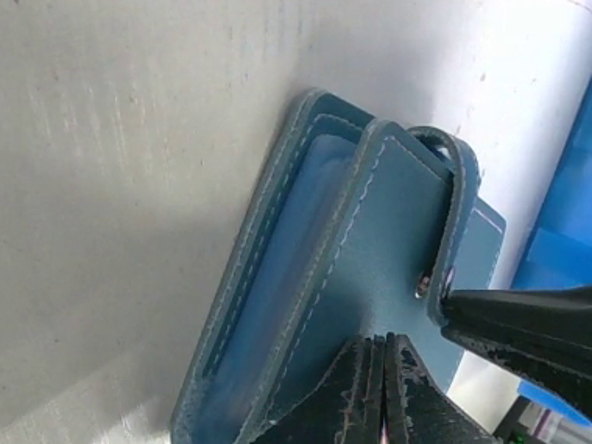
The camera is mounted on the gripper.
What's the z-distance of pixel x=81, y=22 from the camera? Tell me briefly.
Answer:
Pixel x=81, y=22 has a depth from the camera of 86 mm.
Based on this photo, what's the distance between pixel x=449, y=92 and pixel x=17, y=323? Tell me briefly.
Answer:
As the crow flies, pixel x=449, y=92 to pixel x=17, y=323 is 121 mm.
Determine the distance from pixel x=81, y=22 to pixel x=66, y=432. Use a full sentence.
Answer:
Taking depth into account, pixel x=81, y=22 and pixel x=66, y=432 are 62 mm apart.
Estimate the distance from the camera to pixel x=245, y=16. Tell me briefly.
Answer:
From the lens, pixel x=245, y=16 is about 107 mm away.
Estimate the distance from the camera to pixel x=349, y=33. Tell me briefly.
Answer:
The picture puts pixel x=349, y=33 at a depth of 130 mm.
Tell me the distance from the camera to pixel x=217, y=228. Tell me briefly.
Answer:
Pixel x=217, y=228 sits 120 mm from the camera.
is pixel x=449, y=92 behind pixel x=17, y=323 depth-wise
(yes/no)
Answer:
Yes
